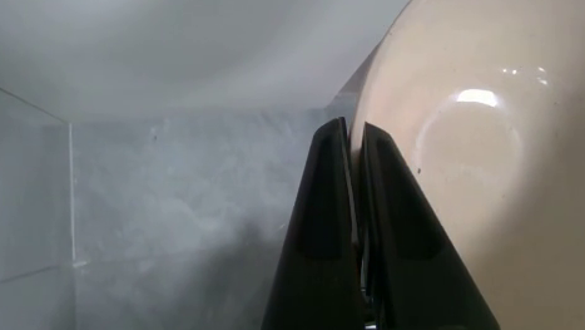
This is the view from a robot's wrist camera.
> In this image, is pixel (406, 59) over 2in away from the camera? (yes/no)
yes
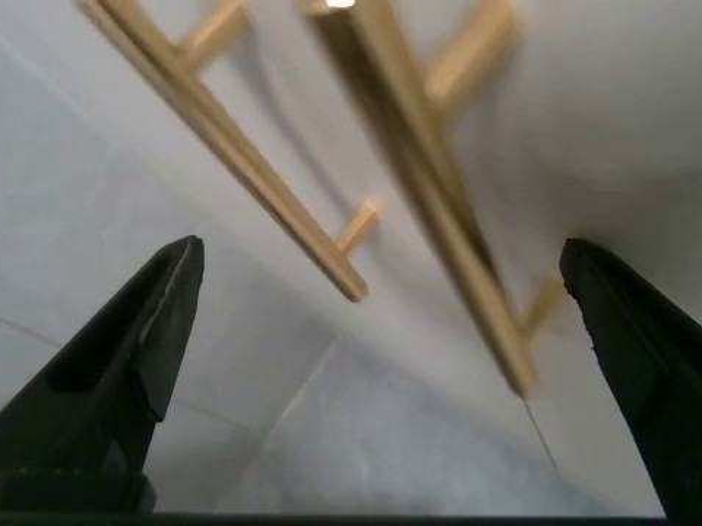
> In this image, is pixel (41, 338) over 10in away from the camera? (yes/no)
yes
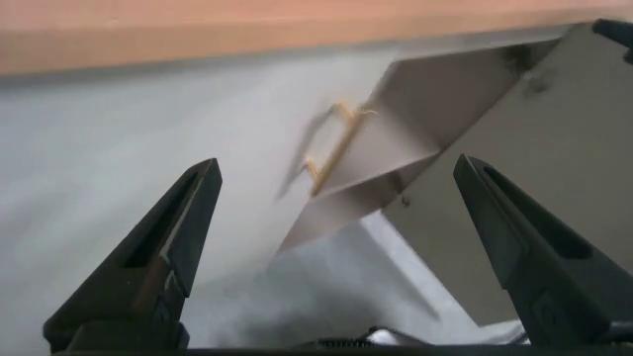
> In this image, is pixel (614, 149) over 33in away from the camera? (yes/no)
no
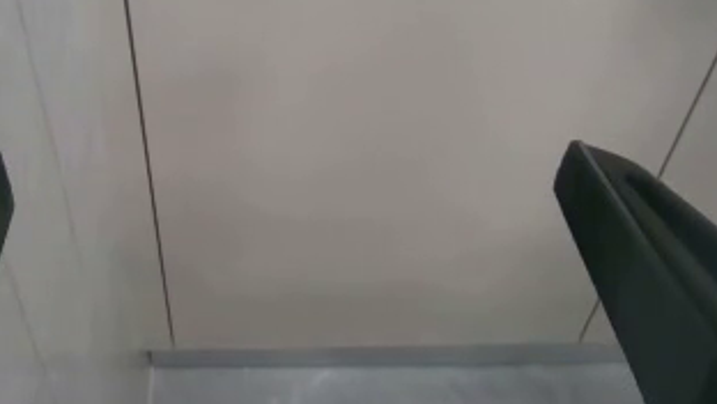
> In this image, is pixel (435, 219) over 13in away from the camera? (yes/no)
yes
